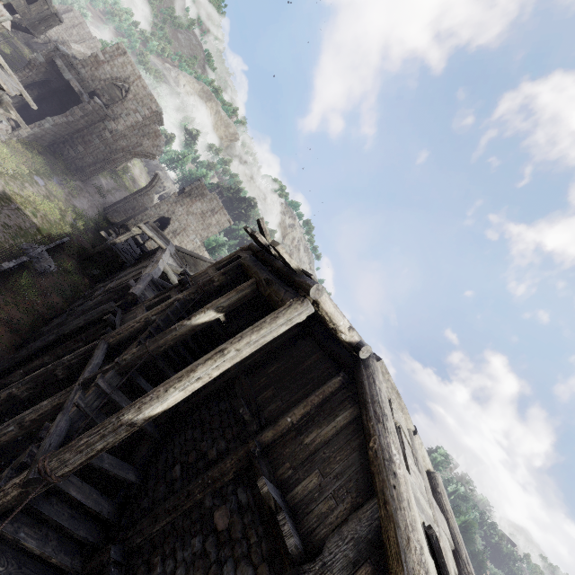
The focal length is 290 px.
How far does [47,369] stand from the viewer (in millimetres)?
8445

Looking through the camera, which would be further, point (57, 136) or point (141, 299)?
point (57, 136)

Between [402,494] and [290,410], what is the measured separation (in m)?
2.66

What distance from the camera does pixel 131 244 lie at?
25.5 m

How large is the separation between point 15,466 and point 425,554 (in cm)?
654

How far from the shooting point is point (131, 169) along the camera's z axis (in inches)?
2099

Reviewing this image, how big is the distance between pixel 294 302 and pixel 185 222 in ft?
101

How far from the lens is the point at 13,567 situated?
14.8ft

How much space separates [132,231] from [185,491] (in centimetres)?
1985

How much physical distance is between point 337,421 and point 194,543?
122 inches

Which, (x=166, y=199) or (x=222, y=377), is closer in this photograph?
(x=222, y=377)

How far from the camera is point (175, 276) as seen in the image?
715 inches

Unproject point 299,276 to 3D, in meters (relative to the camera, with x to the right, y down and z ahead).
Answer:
(0.25, -0.23, 5.92)

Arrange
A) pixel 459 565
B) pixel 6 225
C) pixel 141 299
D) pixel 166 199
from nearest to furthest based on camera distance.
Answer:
pixel 459 565
pixel 141 299
pixel 6 225
pixel 166 199

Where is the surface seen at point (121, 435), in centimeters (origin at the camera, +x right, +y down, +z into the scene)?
(-277, 247, 480)

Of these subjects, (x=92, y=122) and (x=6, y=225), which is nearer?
(x=6, y=225)

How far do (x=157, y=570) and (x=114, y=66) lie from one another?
36.1 m

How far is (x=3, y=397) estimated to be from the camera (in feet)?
27.0

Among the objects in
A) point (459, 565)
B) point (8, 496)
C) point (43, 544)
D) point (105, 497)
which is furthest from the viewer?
point (459, 565)

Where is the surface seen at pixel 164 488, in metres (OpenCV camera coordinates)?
(-2.57, 4.21, 6.02)

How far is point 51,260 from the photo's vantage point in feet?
56.3

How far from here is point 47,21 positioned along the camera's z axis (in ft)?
89.2

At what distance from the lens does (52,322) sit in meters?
13.8
